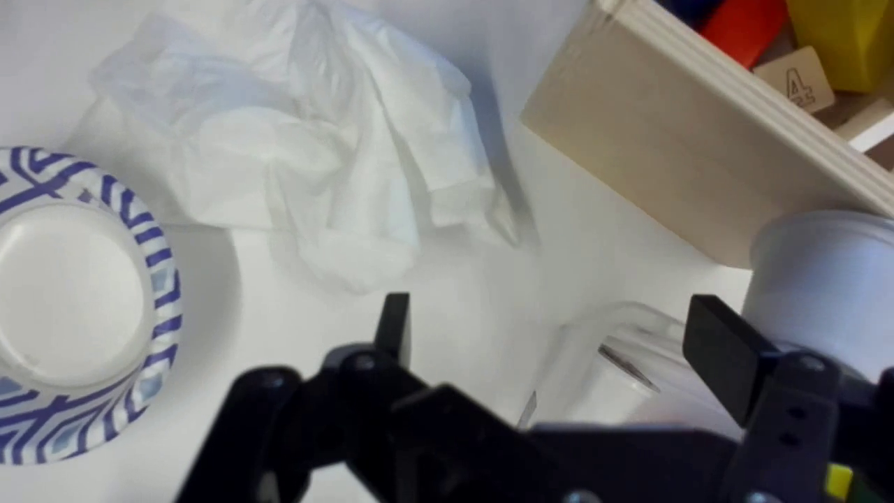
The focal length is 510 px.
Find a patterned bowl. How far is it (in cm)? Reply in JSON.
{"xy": [91, 318], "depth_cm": 27.6}
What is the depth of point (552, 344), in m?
0.29
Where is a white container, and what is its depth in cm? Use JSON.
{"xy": [821, 290], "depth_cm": 15.4}
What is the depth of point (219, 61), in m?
0.27
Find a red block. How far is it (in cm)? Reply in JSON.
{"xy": [743, 26], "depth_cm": 25.4}
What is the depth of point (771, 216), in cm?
19.1
